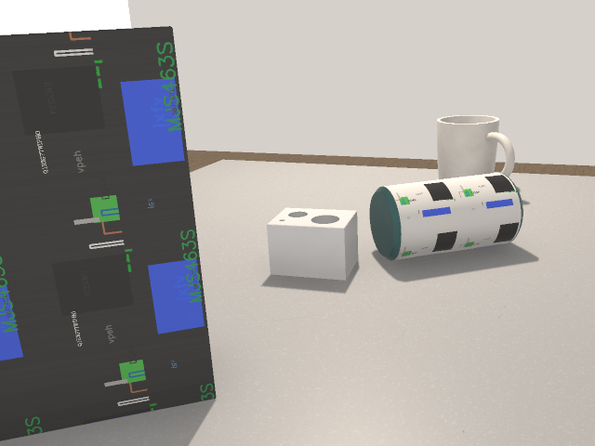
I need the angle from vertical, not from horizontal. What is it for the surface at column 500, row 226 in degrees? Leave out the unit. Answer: 9
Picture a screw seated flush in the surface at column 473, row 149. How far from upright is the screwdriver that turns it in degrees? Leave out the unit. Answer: 87
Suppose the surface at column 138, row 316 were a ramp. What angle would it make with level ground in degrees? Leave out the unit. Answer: 90
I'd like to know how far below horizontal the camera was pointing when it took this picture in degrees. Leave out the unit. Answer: 18
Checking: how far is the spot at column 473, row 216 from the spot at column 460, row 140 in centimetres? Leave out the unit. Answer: 21
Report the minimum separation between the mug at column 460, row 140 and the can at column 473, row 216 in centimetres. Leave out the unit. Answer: 11
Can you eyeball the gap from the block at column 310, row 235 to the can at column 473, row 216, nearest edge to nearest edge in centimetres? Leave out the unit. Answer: 2
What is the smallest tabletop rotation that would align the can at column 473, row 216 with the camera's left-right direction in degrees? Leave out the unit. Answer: 14
